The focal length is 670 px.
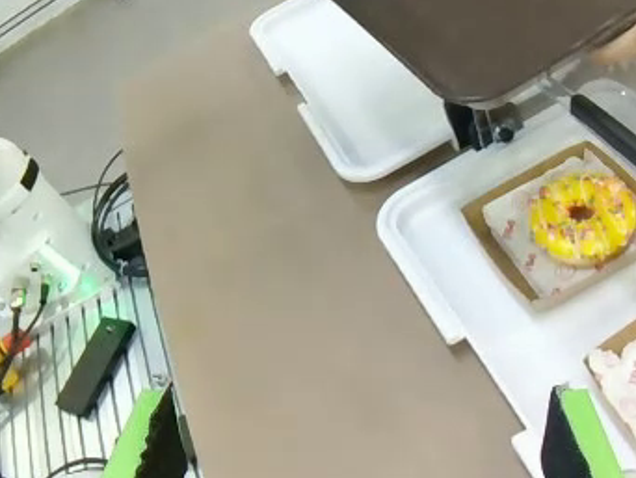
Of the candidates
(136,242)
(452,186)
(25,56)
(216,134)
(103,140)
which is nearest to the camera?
(452,186)

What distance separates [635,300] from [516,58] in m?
0.23

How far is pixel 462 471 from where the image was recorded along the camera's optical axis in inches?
18.96

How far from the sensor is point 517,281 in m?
0.55

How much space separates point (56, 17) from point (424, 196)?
4.26 m

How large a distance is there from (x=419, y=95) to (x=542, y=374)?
381 millimetres

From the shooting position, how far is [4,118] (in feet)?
11.25

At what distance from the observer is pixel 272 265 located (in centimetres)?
69.1

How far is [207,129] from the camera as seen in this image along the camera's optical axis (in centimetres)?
89.9

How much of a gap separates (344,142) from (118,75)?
2.74 meters

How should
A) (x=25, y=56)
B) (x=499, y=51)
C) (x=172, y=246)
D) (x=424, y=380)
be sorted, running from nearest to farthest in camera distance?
(x=499, y=51)
(x=424, y=380)
(x=172, y=246)
(x=25, y=56)

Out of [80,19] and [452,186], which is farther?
[80,19]

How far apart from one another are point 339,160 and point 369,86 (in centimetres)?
14.2

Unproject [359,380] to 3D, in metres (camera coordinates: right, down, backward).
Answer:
(0.036, 0.121, -0.567)

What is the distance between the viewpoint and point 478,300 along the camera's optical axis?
56.2 cm

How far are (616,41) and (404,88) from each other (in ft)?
1.21

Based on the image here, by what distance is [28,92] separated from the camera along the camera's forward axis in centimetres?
353.2

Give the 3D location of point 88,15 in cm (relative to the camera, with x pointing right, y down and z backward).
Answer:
(-146.6, -140.7, -394.9)

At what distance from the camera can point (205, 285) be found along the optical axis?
711 millimetres

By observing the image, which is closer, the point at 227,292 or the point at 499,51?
the point at 499,51

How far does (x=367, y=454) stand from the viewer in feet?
1.71

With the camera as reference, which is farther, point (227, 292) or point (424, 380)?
point (227, 292)

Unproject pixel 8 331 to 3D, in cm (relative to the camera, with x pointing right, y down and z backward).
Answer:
(-49.0, 15.0, -98.4)
